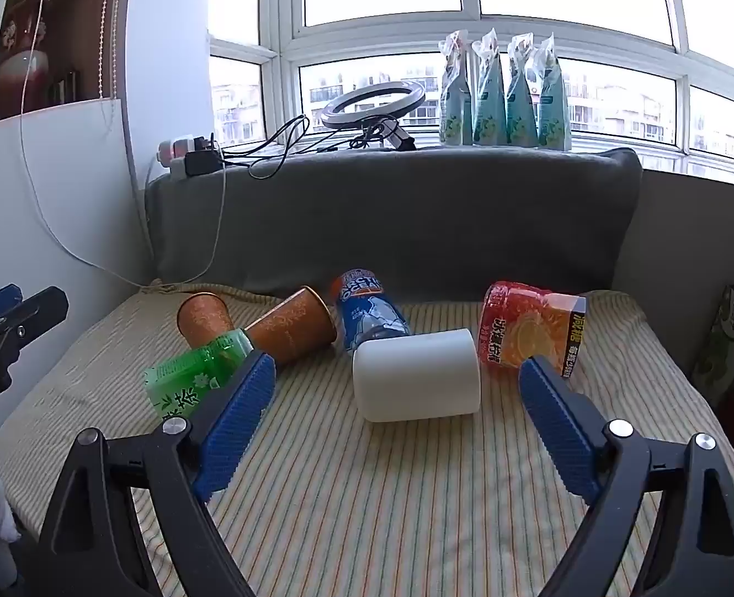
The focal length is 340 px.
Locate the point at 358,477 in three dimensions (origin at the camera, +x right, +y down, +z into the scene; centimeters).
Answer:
(-0.8, 13.8, 23.7)

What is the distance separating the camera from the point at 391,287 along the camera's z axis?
0.504m

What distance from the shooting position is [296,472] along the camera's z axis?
0.804ft

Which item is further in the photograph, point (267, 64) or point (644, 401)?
point (267, 64)

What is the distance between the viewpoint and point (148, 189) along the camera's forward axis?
0.538 meters

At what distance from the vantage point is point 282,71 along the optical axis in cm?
104.1

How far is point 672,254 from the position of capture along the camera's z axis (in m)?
0.375

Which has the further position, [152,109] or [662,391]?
[152,109]

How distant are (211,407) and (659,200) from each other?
0.563 m

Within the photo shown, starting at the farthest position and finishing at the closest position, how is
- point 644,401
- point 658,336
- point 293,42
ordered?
point 293,42 → point 658,336 → point 644,401

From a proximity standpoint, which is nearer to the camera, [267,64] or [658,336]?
[658,336]

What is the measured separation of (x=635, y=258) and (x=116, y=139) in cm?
95.6

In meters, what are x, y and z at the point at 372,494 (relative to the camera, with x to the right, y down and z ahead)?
(0.001, 0.146, 0.223)

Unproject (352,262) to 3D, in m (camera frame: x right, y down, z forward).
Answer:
(-0.021, -0.054, 0.501)

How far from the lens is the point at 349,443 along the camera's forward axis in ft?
0.885

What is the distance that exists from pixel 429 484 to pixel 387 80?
1.237 m

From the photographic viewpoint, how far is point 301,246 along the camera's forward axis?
0.507 meters

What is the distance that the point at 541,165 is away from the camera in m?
0.381

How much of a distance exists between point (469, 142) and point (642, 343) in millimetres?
440

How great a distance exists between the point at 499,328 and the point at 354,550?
0.216 metres

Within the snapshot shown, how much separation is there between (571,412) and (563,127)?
0.594 m

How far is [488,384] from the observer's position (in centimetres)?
30.9

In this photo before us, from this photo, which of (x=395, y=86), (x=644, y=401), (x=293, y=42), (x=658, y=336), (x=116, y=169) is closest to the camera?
(x=644, y=401)
